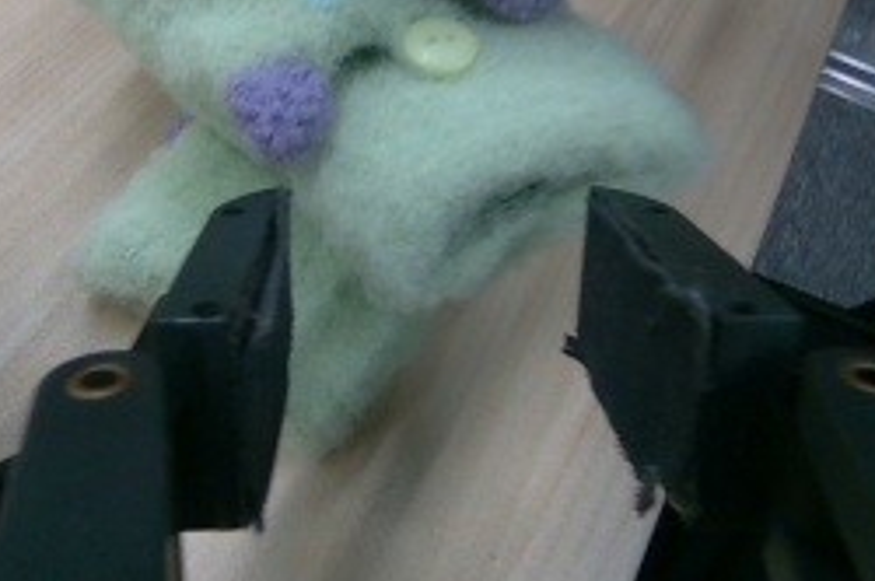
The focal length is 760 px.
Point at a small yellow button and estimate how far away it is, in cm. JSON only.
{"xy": [435, 47], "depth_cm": 11.6}
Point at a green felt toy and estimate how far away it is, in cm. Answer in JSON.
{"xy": [435, 106], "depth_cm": 11.4}
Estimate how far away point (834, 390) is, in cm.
6.4
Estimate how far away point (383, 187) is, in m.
0.111
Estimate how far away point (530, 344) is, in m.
0.146
